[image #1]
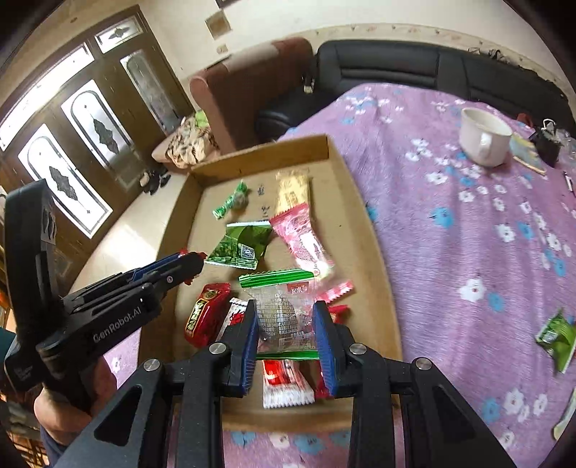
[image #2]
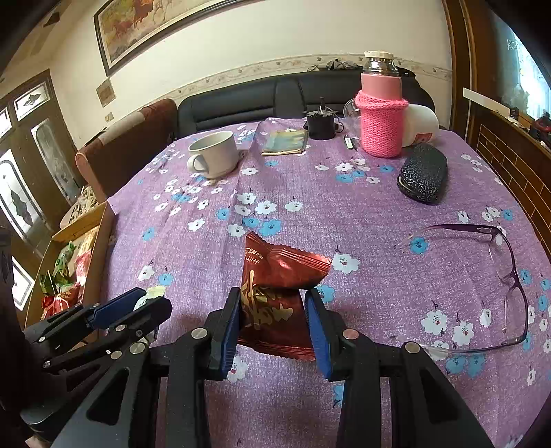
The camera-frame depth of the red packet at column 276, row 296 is 10.3 centimeters.
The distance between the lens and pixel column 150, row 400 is 4.7 centimeters.
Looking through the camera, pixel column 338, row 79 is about 100.7 centimeters away.
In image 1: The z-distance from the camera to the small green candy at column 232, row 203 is 24.7 centimeters.
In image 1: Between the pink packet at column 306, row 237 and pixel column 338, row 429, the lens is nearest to pixel column 338, row 429.
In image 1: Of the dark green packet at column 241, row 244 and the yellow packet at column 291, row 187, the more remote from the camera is the yellow packet.
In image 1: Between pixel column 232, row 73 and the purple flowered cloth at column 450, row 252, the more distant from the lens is pixel column 232, row 73.
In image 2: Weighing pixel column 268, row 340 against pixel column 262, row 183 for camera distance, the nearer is pixel column 268, row 340.
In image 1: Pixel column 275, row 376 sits 13.6 centimeters from the camera.
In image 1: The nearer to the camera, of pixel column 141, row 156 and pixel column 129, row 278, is pixel column 129, row 278.
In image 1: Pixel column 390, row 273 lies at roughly 17.5 centimeters from the camera.
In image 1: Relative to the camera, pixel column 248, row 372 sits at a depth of 7.4 centimeters.
